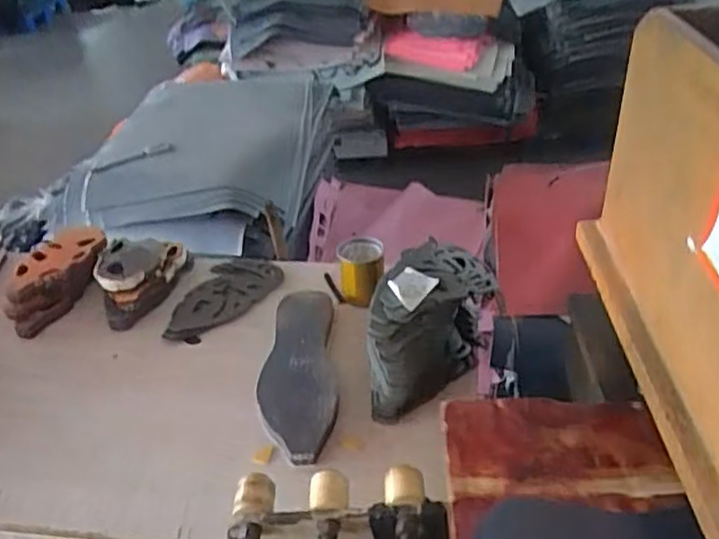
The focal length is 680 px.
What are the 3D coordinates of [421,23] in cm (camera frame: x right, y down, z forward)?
(23.3, -93.1, 258.4)

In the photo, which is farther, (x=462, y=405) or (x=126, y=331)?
(x=126, y=331)

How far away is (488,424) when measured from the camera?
0.706 m

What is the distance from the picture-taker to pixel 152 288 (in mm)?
1151

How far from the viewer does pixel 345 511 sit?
661 millimetres

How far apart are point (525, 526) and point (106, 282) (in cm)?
79.6

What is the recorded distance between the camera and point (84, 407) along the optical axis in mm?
984

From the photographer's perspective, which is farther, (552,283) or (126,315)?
(552,283)

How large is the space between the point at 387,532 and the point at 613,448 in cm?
23.4

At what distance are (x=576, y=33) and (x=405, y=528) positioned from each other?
7.176 feet

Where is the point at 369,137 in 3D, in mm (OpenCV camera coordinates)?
(43, -561, 2892)

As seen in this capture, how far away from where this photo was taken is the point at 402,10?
8.403 feet

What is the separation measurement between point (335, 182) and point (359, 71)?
25.33 inches

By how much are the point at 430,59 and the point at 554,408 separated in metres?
2.182

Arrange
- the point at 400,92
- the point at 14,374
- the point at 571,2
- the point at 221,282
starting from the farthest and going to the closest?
the point at 400,92
the point at 571,2
the point at 221,282
the point at 14,374

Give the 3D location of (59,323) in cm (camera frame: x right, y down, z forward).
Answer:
(-49.7, 8.9, 113.0)

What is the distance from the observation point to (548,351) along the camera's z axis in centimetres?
156.8

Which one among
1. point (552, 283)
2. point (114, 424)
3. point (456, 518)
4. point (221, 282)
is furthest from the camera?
point (552, 283)

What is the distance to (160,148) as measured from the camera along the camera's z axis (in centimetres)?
205.1

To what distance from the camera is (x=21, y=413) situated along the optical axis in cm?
98.6

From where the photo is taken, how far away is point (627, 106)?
2.328ft

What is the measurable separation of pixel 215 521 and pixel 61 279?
58.6cm

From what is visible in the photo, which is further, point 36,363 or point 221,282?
point 221,282
